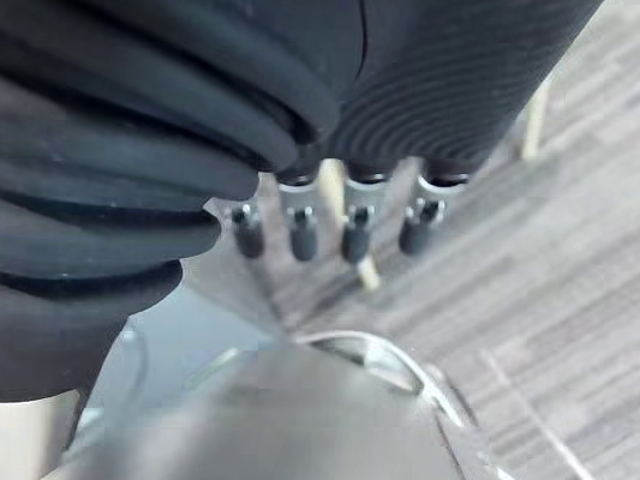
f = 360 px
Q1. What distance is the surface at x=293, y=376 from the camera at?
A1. Approximately 14.1 cm.

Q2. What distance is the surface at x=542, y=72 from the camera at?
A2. Approximately 9.2 cm.

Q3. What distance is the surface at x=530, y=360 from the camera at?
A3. Approximately 52.1 cm.

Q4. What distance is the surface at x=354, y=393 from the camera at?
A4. Approximately 13.8 cm.

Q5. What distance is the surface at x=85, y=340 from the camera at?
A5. Approximately 8.2 cm.

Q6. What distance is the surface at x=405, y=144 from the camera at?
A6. Approximately 10.7 cm.

